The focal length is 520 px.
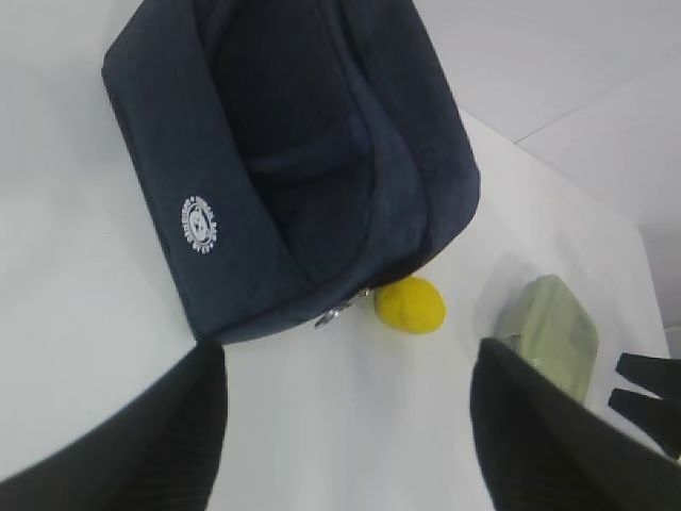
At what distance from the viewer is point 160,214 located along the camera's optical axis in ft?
1.140

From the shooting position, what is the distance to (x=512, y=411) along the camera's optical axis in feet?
0.310

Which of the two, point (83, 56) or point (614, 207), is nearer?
point (83, 56)

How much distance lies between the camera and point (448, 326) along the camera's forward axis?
518mm

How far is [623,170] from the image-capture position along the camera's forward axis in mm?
772

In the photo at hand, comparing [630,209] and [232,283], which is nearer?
[232,283]

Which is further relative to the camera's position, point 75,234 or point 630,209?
point 630,209

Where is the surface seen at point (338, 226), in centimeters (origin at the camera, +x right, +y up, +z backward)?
(-0.1, 0.6, -25.0)

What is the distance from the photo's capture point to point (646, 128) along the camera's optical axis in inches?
27.18

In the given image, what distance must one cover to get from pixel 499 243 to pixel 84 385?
47.3 cm

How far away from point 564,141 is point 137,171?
1.898 feet

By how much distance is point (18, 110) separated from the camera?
0.336 meters

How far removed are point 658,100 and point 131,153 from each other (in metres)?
0.612

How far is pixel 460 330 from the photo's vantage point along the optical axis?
1.730ft

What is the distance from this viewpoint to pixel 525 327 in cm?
49.9

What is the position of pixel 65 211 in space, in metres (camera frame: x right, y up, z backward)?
(-0.173, 0.017, -0.333)

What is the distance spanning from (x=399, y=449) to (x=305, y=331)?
0.125 meters

